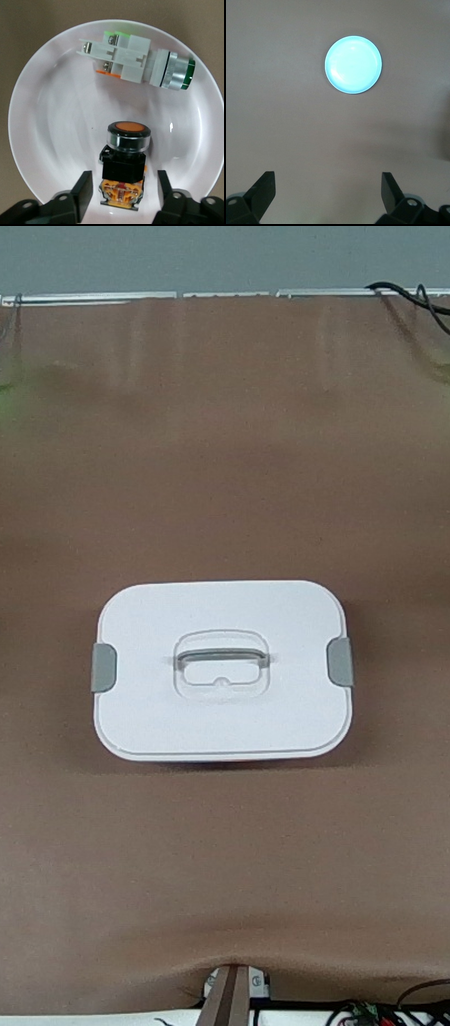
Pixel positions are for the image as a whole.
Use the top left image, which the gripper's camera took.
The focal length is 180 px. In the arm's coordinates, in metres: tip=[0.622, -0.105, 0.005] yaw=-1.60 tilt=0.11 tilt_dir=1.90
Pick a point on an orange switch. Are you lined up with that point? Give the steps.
Orange switch: at (126, 156)
Going straight down, the gripper lands at: (124, 178)
Gap right in the picture ≈ 0.005 m
Gap up in the picture ≈ 0.029 m
Picture right, in the arm's axes = (cos(yaw), sin(yaw)) = (cos(-1.60), sin(-1.60)) = (-0.029, -1.000)
Picture up, in the arm's axes = (-sin(yaw), cos(yaw)) = (1.000, -0.029)
Move = gap right × picture right + gap up × picture up = 0.005 × (-0.029, -1.000) + 0.029 × (1.000, -0.029) = (0.029, -0.006) m
Target = tip + move = (0.622, -0.105) + (0.029, -0.006) = (0.651, -0.111) m
Length of the move = √(0.029² + (-0.006)²) = 0.030 m
Lined up (within 0.02 m)? 0.030 ≥ 0.02, so no
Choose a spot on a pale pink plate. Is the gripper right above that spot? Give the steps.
Pale pink plate: at (37, 116)
Going straight down, the gripper lands at: (124, 178)
Gap right in the picture ≈ -0.083 m
Gap up in the picture ≈ 0.056 m
Picture right, in the arm's axes = (cos(yaw), sin(yaw)) = (cos(-1.60), sin(-1.60)) = (-0.029, -1.000)
Picture up, in the arm's axes = (-sin(yaw), cos(yaw)) = (1.000, -0.029)
Move = gap right × picture right + gap up × picture up = -0.083 × (-0.029, -1.000) + 0.056 × (1.000, -0.029) = (0.058, 0.081) m
Target = tip + move = (0.622, -0.105) + (0.058, 0.081) = (0.680, -0.024) m
Length of the move = √(0.058² + 0.081²) = 0.100 m
Lined up (within 0.02 m)? 0.100 ≥ 0.02, so no
